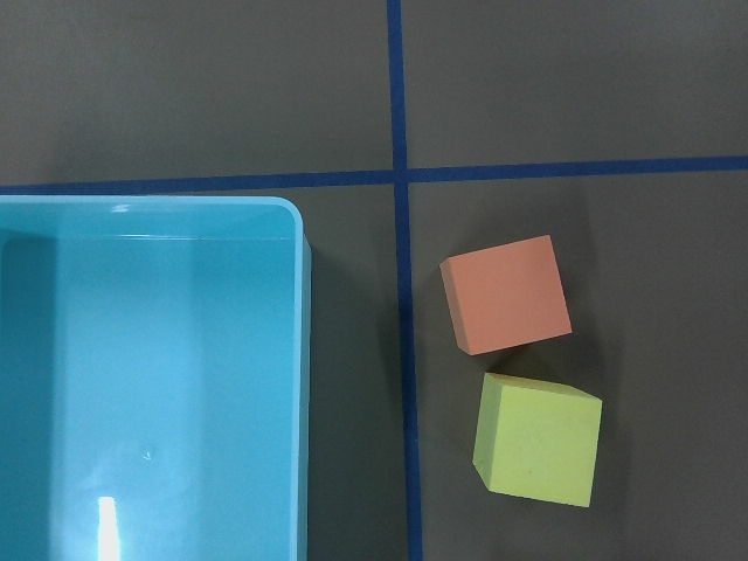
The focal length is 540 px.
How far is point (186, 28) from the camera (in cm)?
39.4
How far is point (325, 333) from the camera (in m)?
0.387
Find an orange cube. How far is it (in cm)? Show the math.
Pixel: (505, 292)
Edge pixels: (494, 248), (516, 345)
Apparent span = sqrt((516 - 494)^2 + (345 - 248)^2) = 99 px
Physical span: about 6.0 cm
Depth = focal length * physical span / apparent span = 540 * 6.0 / 99 = 32.7 cm
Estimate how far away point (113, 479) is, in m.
0.385
